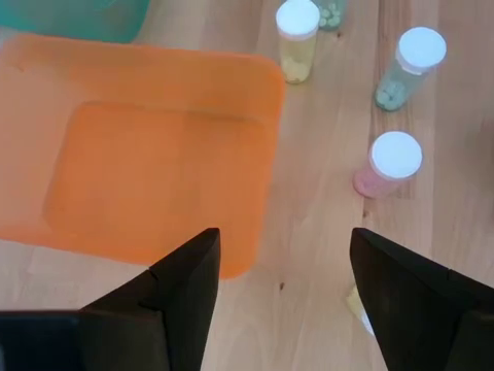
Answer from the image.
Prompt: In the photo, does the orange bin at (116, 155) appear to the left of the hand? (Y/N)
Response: Y

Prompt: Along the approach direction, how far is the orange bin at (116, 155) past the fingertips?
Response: Around 0.157 meters forward.

